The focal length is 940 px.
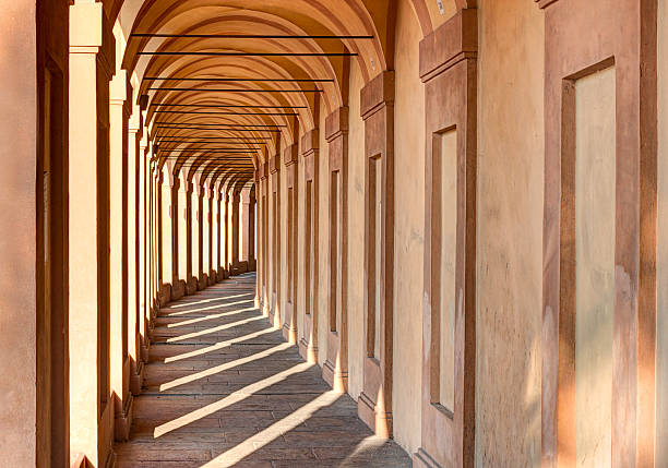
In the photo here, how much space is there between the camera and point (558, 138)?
5969 mm

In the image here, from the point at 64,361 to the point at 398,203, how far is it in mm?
6277

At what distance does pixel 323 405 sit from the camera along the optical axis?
46.3ft

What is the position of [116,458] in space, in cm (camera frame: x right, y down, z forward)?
(-239, 247, 1034)

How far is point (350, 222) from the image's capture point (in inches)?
584

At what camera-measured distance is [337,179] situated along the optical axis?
16.4 meters

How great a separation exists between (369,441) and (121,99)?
5.11 m

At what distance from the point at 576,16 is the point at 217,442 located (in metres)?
7.50

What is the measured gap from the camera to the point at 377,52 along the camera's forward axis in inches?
476

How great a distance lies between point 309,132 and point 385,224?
7719mm

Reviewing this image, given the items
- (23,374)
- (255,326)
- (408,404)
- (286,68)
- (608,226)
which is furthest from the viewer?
(255,326)

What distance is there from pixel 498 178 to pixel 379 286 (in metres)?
5.30

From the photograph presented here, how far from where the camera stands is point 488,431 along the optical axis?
7633mm

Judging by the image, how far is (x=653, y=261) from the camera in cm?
476

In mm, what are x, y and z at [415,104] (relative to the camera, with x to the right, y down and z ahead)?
(915, -1461, 10594)

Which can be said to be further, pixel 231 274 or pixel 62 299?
pixel 231 274

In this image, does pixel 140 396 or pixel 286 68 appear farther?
pixel 286 68

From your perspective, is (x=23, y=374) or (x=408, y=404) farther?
(x=408, y=404)

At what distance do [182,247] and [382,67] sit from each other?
30246 mm

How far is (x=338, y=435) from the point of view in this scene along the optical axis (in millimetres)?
11875

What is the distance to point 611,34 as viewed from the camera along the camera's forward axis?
5.15 metres

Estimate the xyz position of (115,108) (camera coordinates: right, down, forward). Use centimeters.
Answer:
(-264, -152, 1138)

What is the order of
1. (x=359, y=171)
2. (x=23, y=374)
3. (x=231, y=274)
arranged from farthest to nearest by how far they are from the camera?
(x=231, y=274)
(x=359, y=171)
(x=23, y=374)
